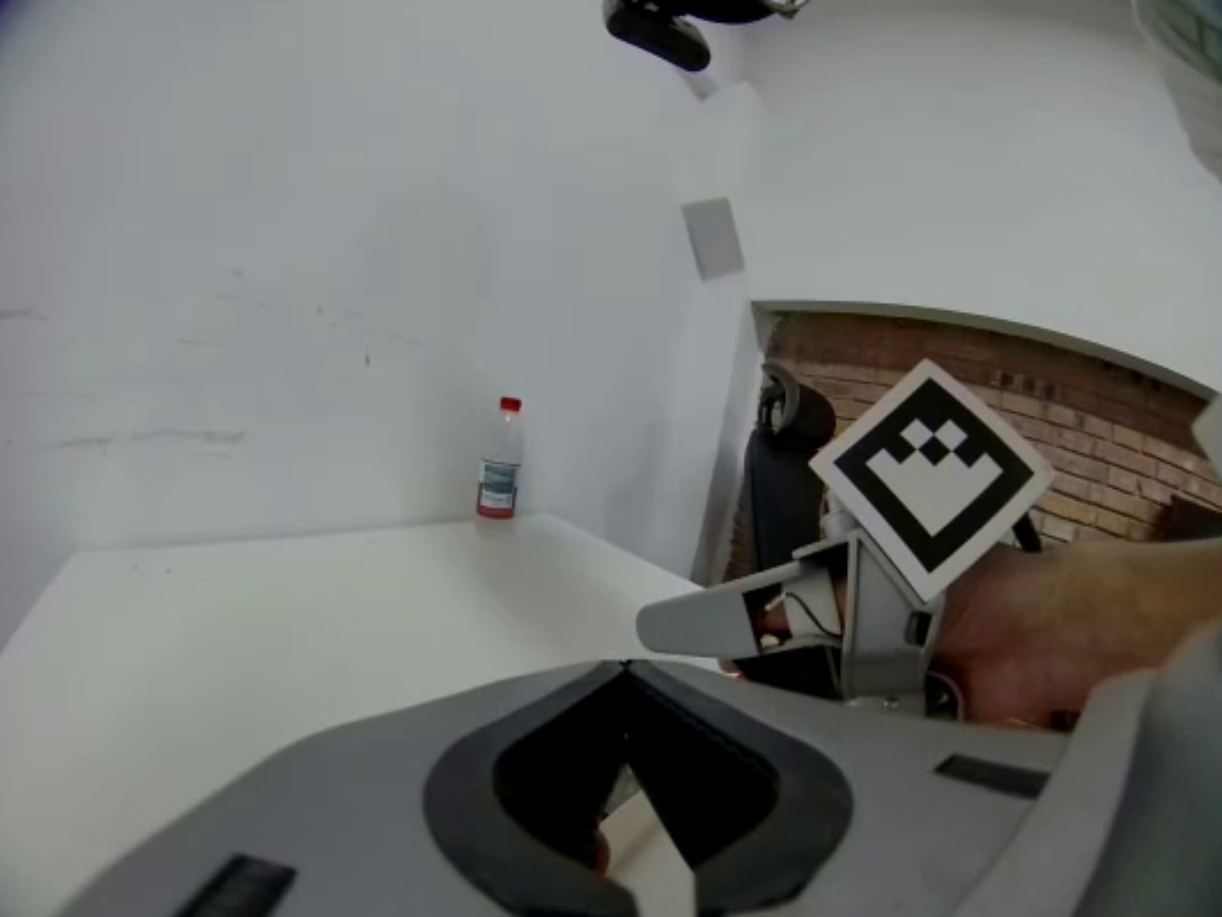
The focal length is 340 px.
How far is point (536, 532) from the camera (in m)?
0.638
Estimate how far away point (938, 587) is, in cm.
8.3
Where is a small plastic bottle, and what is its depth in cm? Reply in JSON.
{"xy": [497, 497], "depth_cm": 53.9}
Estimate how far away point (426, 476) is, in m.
0.545
